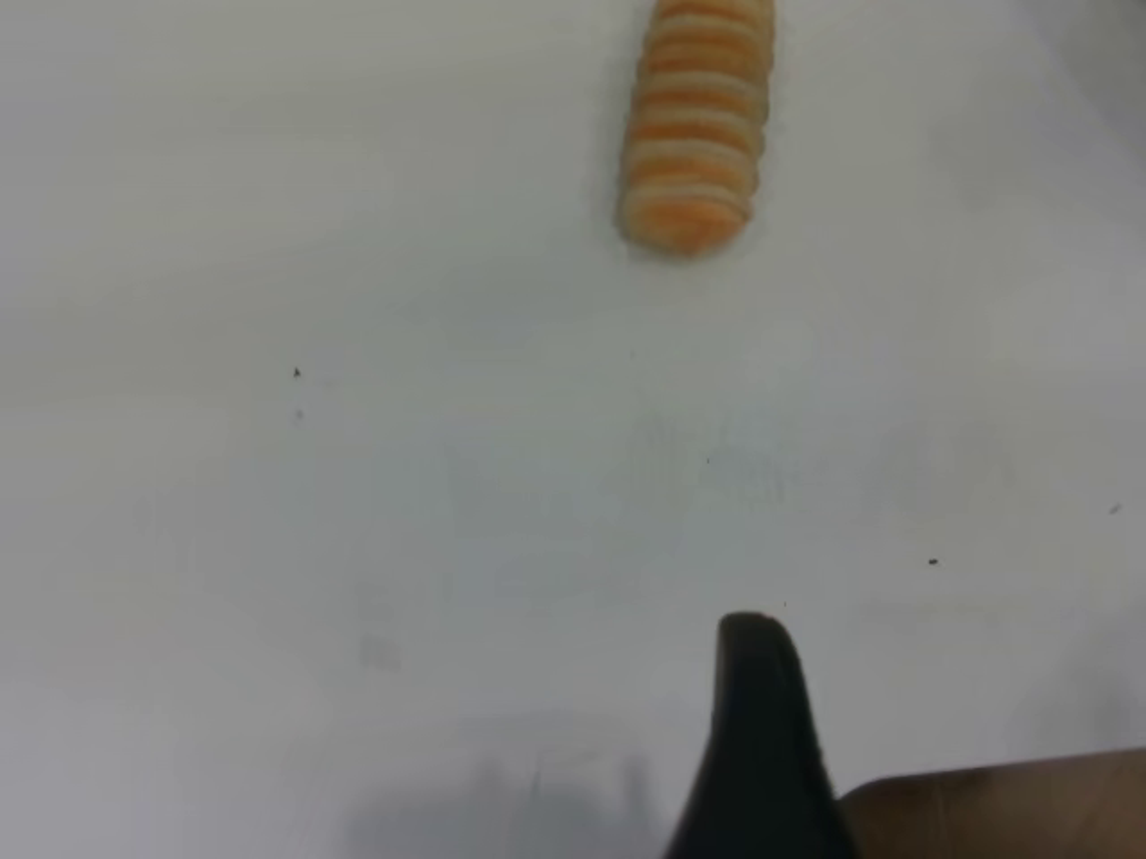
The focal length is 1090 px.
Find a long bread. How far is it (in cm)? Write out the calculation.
Position in the image: (699, 126)
Edges: (629, 116), (764, 134)
Apparent size = sqrt((764 - 629)**2 + (134 - 116)**2) = 136 px
Actual size ~ 6.3 cm
Distance from the camera = focal length * actual size / apparent size = 1090 * 6.3 / 136 = 50.5 cm
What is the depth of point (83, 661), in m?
0.472
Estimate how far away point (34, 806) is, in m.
0.456
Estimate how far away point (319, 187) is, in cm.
53.6
